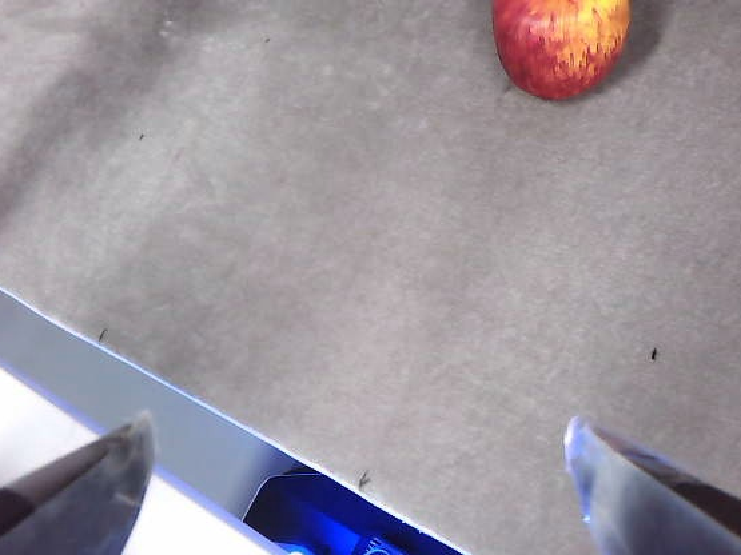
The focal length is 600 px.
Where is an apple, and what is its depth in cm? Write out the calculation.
Location: (562, 44)
Edges: (497, 50), (621, 50)
Span in pixels = 621 - 497 = 124 px
True span ≈ 6.5 cm
Distance from the camera = focal length · true span / span in pixels = 600 · 6.5 / 124 = 31.5 cm
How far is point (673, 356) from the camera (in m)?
0.30
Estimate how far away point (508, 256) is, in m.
0.34
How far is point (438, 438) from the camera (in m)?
0.33
